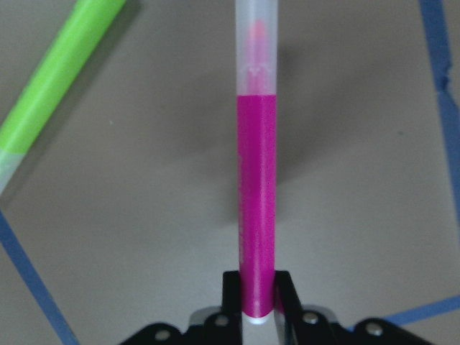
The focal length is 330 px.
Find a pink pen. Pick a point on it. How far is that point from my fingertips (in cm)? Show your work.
Where the fingertips would meet: pixel (256, 292), depth ≈ 16.0 cm
Pink pen: pixel (256, 14), depth ≈ 11.8 cm
Forward = object depth - fingertip depth = 11.8 - 16.0 = -4.2 cm
Right of the fingertips ≈ -0.3 cm
Down from the fingertips ≈ -11.3 cm
Straight-line distance = √(forward² + right² + down²) = √((-4.2)² + (-0.3)² + (-11.3)²) = 12.1 cm
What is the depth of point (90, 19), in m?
0.140
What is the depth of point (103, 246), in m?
0.185
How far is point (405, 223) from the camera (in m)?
0.177
